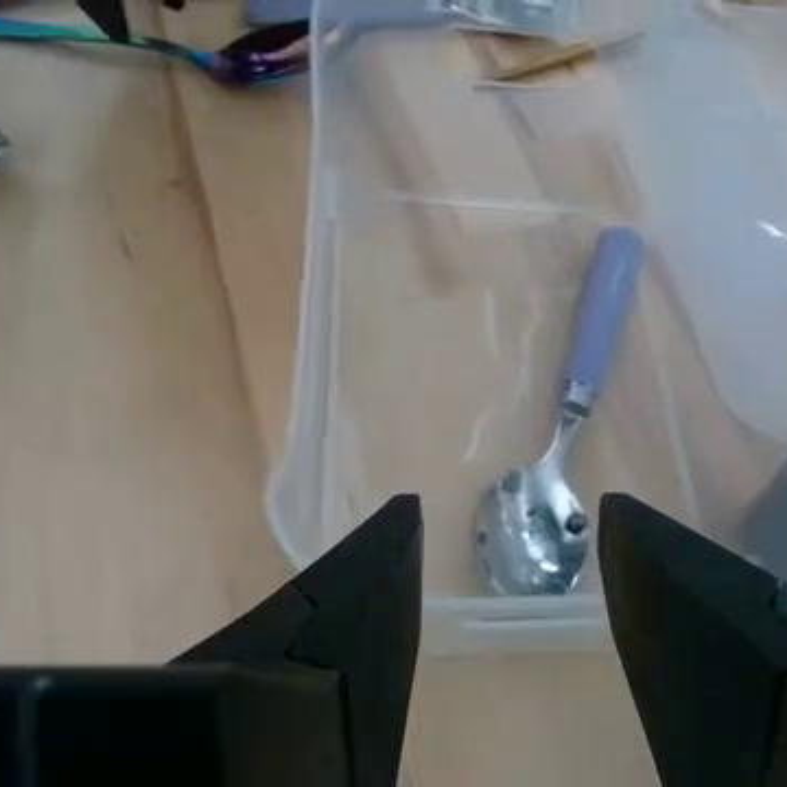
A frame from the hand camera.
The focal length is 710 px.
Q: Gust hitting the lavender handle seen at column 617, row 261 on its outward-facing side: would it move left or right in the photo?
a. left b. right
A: a.
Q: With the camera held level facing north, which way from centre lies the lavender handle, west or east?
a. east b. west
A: a.
